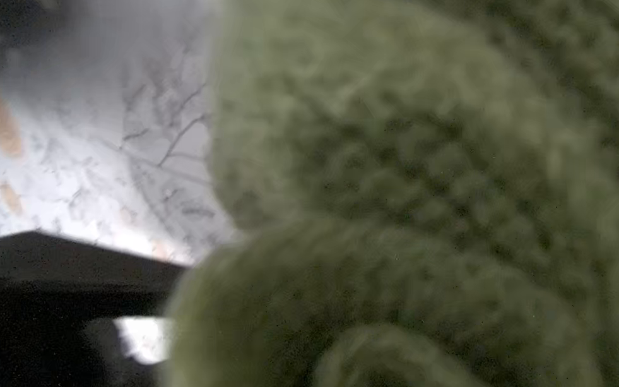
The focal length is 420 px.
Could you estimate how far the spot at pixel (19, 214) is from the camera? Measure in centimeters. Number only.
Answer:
27.6
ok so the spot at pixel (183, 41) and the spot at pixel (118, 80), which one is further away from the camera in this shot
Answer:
spot at pixel (118, 80)
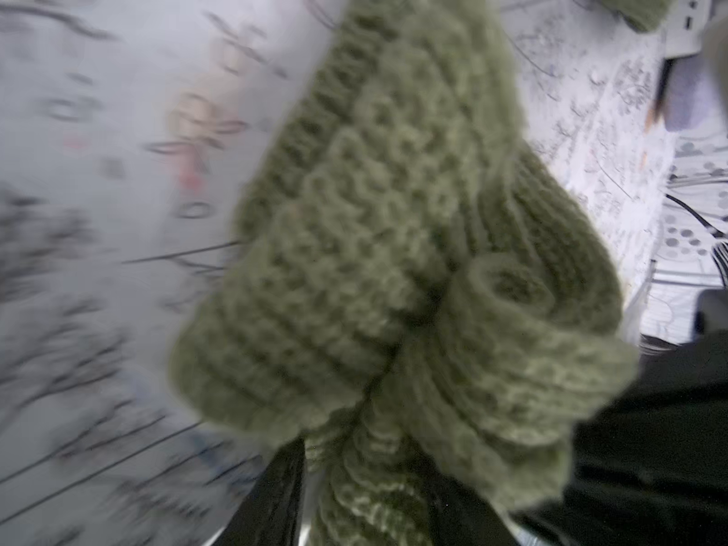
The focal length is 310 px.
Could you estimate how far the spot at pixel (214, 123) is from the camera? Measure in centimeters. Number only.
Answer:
6.3
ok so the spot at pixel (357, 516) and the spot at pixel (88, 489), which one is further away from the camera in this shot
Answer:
spot at pixel (357, 516)
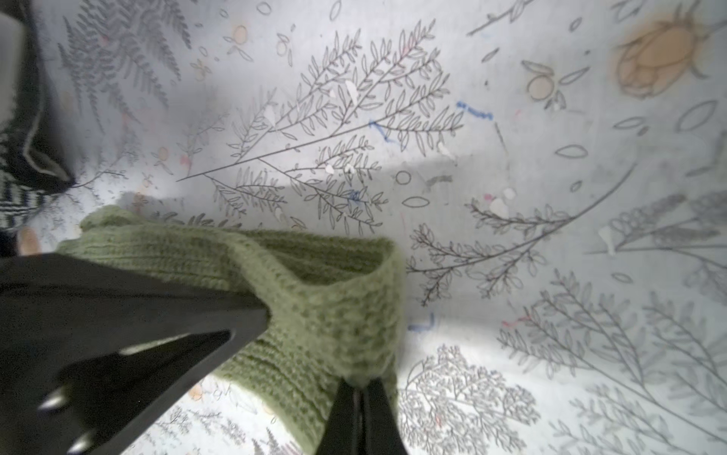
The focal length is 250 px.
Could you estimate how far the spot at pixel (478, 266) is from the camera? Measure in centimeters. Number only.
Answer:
10.6
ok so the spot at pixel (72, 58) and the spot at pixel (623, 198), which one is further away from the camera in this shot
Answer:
spot at pixel (72, 58)
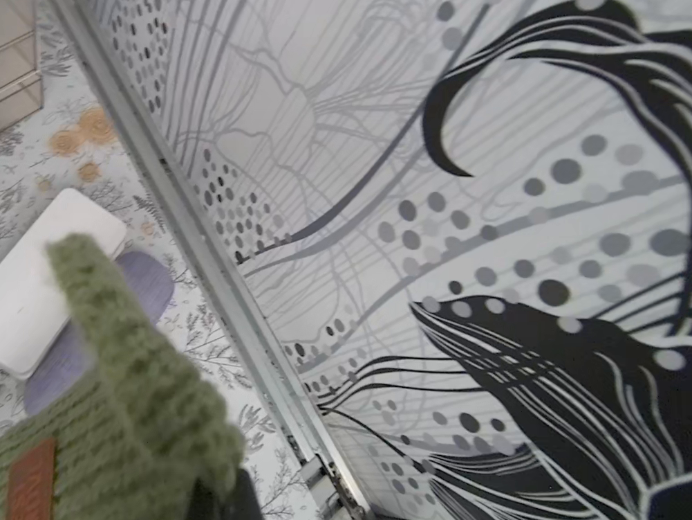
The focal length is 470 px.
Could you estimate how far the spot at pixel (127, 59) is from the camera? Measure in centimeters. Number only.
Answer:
52.8
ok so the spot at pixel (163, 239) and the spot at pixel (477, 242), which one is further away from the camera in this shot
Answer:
spot at pixel (163, 239)
